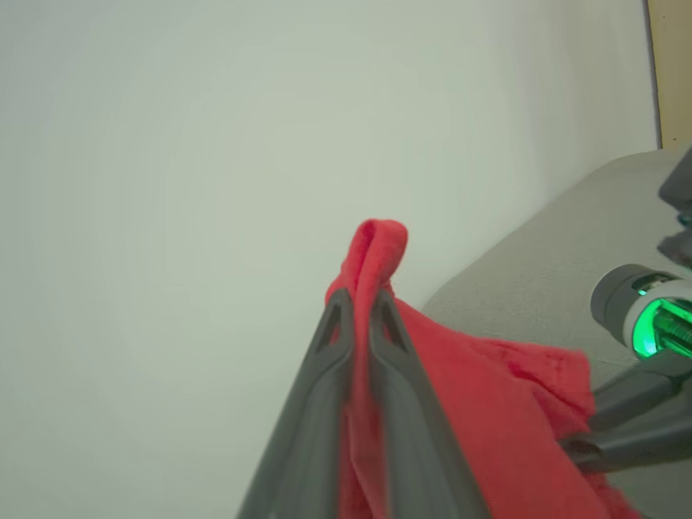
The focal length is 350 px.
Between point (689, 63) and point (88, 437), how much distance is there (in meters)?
2.118

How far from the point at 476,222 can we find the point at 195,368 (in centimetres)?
64.7

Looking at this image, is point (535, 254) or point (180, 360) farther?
point (535, 254)

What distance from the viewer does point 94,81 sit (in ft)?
1.376

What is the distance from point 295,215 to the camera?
1.920ft

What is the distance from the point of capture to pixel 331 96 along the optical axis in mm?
591

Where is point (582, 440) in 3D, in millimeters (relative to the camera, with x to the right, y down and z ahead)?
(92, 71, 131)

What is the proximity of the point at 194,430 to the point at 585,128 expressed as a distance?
4.224ft

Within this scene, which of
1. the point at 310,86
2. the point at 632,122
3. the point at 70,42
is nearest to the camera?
the point at 70,42

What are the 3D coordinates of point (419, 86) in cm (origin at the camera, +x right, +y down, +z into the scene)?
(14.6, -34.7, 68.9)

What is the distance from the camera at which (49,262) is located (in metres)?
0.425

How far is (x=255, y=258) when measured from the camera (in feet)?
1.837

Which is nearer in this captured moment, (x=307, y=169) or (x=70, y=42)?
(x=70, y=42)

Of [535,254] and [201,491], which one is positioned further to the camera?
[535,254]

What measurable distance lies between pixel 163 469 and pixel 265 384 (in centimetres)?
17.7

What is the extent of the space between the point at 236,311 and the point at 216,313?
2.9 cm

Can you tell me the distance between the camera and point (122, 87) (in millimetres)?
435

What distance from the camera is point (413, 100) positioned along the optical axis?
0.685 metres

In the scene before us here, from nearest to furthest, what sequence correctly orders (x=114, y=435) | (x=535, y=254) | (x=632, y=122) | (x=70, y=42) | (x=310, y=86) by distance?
(x=70, y=42), (x=114, y=435), (x=310, y=86), (x=535, y=254), (x=632, y=122)

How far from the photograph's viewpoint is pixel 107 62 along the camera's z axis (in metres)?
0.421

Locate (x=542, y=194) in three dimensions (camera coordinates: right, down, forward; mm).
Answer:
(545, -181, 945)

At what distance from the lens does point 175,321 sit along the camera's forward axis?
1.667 feet

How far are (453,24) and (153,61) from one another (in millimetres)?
593
